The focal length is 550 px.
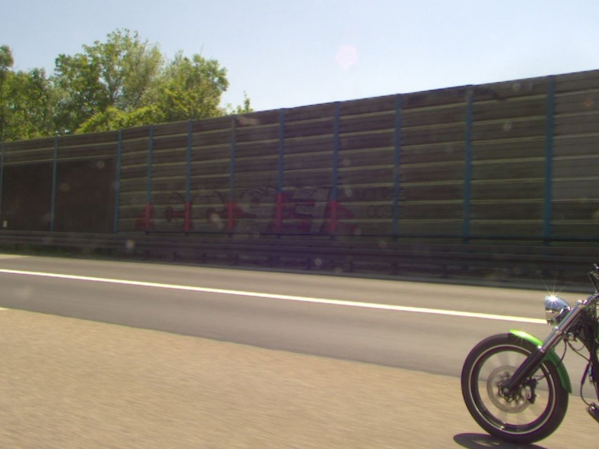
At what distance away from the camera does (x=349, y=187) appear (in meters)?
16.6

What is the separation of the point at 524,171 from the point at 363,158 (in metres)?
4.52

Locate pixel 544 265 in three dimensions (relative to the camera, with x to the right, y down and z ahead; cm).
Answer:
(549, 87, 1240)

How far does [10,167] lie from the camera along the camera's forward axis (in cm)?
2590

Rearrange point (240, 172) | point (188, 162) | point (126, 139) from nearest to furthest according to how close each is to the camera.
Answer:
point (240, 172) → point (188, 162) → point (126, 139)

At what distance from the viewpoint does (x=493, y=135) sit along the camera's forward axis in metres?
14.4

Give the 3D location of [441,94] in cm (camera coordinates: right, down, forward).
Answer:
(392, -345, 1522)

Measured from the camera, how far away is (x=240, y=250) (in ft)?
55.8

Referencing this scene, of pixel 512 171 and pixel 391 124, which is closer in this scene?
pixel 512 171

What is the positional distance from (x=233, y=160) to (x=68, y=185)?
892cm

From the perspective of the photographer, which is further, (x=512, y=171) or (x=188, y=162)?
(x=188, y=162)

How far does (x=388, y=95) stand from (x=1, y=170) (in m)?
19.8

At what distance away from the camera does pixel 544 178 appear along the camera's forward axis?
13739 mm

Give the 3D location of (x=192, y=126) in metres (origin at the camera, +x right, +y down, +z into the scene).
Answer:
(-3.90, -3.45, 20.07)

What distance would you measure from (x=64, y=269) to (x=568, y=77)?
14222 millimetres

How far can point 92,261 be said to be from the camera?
18247 mm

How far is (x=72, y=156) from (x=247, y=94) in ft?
26.0

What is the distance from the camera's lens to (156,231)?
819 inches

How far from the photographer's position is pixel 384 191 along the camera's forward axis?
16.0m

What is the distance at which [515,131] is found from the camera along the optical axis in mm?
14105

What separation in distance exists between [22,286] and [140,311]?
464 centimetres

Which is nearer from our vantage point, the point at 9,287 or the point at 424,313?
the point at 424,313

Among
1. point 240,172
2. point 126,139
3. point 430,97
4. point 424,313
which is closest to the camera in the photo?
point 424,313
